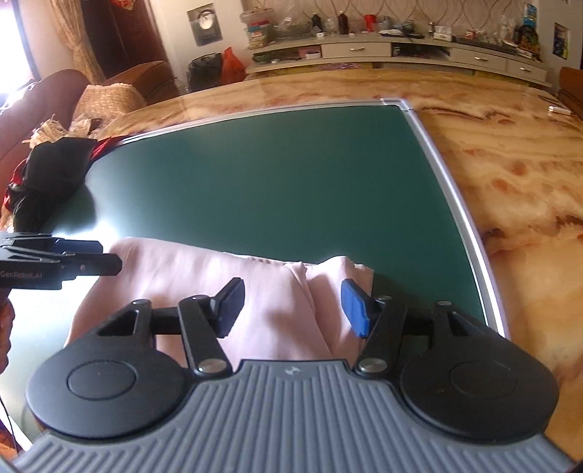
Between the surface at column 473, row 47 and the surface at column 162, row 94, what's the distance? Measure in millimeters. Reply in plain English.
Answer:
Going straight from the surface at column 473, row 47 to the surface at column 162, row 94 covers 2033 mm.
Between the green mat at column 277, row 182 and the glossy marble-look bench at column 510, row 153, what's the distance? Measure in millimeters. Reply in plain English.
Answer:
Going straight from the green mat at column 277, row 182 to the glossy marble-look bench at column 510, row 153 covers 346 mm.
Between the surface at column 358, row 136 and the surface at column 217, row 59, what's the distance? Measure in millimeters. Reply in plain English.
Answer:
Going straight from the surface at column 358, row 136 to the surface at column 217, row 59 covers 1929 mm.
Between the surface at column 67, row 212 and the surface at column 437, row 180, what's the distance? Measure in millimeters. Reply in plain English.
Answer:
Going straight from the surface at column 67, row 212 to the surface at column 437, row 180 covers 574 mm.
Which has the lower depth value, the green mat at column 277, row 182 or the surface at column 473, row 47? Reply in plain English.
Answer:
Of the green mat at column 277, row 182 and the surface at column 473, row 47, the shallower in depth is the green mat at column 277, row 182.
